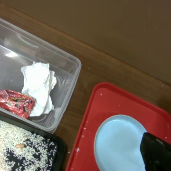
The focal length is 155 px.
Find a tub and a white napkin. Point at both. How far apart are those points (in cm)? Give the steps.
Tub: at (71, 64), depth ≈ 39.9 cm
White napkin: at (38, 83), depth ≈ 38.9 cm
Gap across the image ≈ 9.7 cm
Depth gap = 39.9 - 38.9 = 1.0 cm
Total distance = √(gap across the image² + depth gap²) = √(9.7² + 1.0²) = 9.8 cm
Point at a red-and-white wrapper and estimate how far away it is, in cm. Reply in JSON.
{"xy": [7, 101], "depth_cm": 37.7}
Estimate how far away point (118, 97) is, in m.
0.488
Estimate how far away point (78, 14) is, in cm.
44.5
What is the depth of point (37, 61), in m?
0.451
